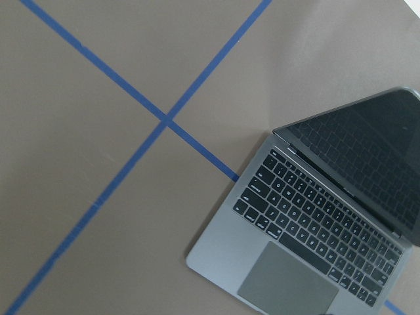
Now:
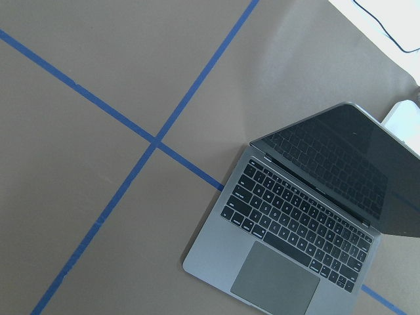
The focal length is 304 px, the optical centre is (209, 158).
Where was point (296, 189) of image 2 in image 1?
[321, 187]
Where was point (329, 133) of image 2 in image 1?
[373, 124]
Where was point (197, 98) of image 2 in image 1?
[217, 74]
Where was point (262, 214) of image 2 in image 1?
[280, 212]
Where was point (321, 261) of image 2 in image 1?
[342, 270]
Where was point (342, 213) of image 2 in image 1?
[370, 219]
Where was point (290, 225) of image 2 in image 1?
[310, 227]
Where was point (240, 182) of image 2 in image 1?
[258, 173]
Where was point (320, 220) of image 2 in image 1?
[345, 225]
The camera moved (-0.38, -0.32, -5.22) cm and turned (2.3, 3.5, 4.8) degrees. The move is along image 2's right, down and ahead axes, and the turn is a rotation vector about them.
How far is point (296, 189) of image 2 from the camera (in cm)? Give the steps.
Match in image 1: (321, 187)
Lens distortion: small
Without the rotation = (321, 187) rotated by (-2.3, -3.5, -4.8) degrees = (303, 190)
Parallax in x = 303 - 296 = 7 px, too small to triangulate
Estimated depth ≈ 50.0 cm
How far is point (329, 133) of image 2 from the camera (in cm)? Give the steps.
Match in image 1: (373, 124)
Lens distortion: small
Without the rotation = (373, 124) rotated by (-2.3, -3.5, -4.8) degrees = (346, 125)
Parallax in x = 346 - 329 = 17 px
Pixels from centre = 346 - 209 = 137 px
Depth = (focal length * move right - pixels from centre * move ahead) / parallax = (304 * (-0.38) - 137 * (-5.22)) / 17 = (-115.52 - (-715.14)) / 17 = 599.62 / 17 = 35.3 cm
